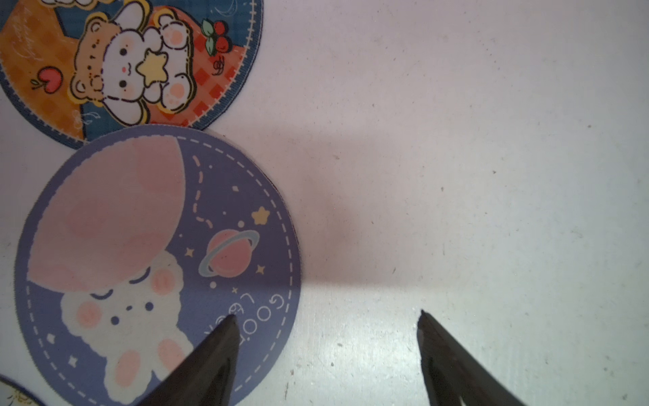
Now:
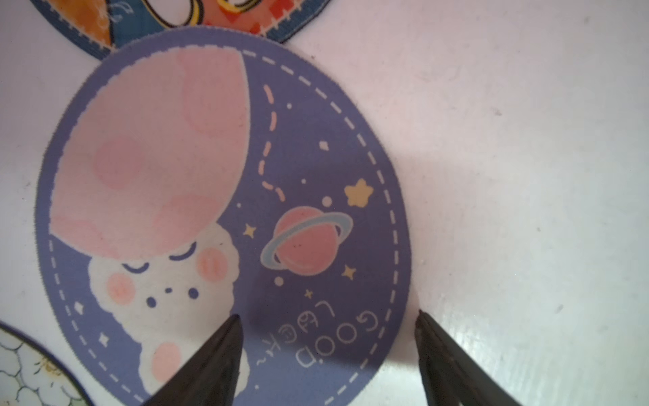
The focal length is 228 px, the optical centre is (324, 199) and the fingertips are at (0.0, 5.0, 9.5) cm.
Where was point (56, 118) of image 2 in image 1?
[38, 191]
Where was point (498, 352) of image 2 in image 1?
[364, 306]
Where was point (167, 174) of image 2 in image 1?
[126, 221]
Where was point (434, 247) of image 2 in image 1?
[313, 243]
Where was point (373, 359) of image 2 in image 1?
[284, 329]
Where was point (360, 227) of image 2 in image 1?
[264, 237]
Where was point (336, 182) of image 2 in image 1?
[245, 210]
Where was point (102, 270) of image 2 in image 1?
[72, 302]
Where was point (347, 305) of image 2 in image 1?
[262, 292]
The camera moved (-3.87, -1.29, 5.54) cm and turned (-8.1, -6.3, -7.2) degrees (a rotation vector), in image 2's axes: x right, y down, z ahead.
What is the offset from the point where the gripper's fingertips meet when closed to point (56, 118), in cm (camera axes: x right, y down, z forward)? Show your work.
Match in image 1: (38, 191)
Lens distortion: small
With the camera's turn undone = (38, 191) rotated by (8.1, 6.3, 7.2) degrees = (94, 130)
Disparity in x = 94 − 56 = 38 px
Pixels from centre = 94 − 324 = -230 px
Depth = (focal length × move right − pixels from centre × move ahead) ÷ disparity = (228 × (-3.87) − (-230) × 5.54) ÷ 38 = (-882.36 − (-1274.2)) ÷ 38 = 391.84 ÷ 38 = 10.3 cm
Right of the camera ≈ -12.2 cm
Down from the camera ≈ -3.4 cm
Offset = (right, down, depth) − fingertips = (-12.2, -3.4, 10.3) − (0.0, 5.0, 9.5) = (-12.2, -8.4, 0.8) cm
Between the fingers? no
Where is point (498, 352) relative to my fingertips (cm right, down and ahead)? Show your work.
Match in image 1: (364, 306)
Lens distortion: small
With the camera's turn undone = (364, 306) rotated by (8.1, 6.3, 7.2) degrees = (376, 276)
Disparity in x = 376 − 498 = -122 px
Pixels from centre = 376 − 324 = 52 px
Depth = (focal length × move right − pixels from centre × move ahead) ÷ disparity = (228 × (-3.87) − 52 × 5.54) ÷ (-122) = (-882.36 − 288.08) ÷ (-122) = -1170.44 ÷ (-122) = 9.6 cm
Right of the camera ≈ 7.3 cm
Down from the camera ≈ 6.1 cm
Offset = (right, down, depth) − fingertips = (7.3, 6.1, 9.6) − (0.0, 5.0, 9.5) = (7.3, 1.1, 0.1) cm
Between the fingers? no
